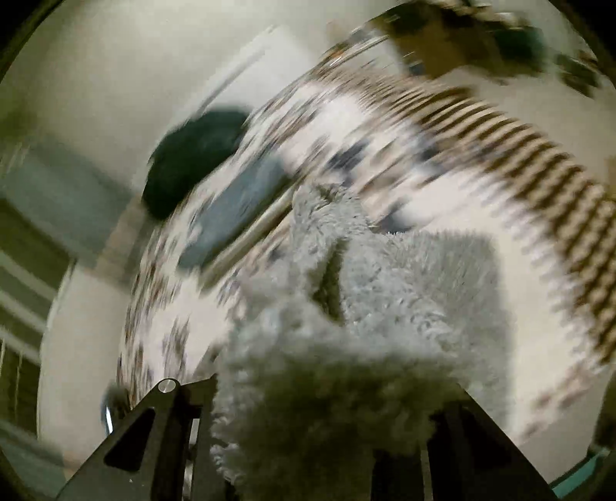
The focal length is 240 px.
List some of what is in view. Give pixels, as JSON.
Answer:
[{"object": "brown checked blanket", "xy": [539, 162]}, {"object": "towel", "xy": [416, 292]}]

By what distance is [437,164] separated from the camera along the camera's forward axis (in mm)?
242

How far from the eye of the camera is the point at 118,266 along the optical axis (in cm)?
132.8

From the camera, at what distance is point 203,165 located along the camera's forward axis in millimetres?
1036

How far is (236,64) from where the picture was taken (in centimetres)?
111.1

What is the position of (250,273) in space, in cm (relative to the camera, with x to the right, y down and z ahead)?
(-9.7, 1.9, 38.9)

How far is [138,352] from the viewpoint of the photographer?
0.654m

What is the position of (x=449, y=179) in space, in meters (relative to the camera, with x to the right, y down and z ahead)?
(0.160, -0.093, 0.222)

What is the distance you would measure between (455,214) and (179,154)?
1300mm

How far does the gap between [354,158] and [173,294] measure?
582 millimetres

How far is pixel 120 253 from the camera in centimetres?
138.6

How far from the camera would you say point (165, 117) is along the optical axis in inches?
50.25

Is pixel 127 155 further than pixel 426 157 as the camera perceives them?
Yes

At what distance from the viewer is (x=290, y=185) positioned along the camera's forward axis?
0.431 metres

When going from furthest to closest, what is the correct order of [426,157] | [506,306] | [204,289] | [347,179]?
[204,289] → [347,179] → [426,157] → [506,306]

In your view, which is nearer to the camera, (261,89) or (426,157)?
(426,157)

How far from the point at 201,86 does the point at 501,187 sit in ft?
5.835

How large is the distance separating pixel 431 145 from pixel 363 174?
10.7cm
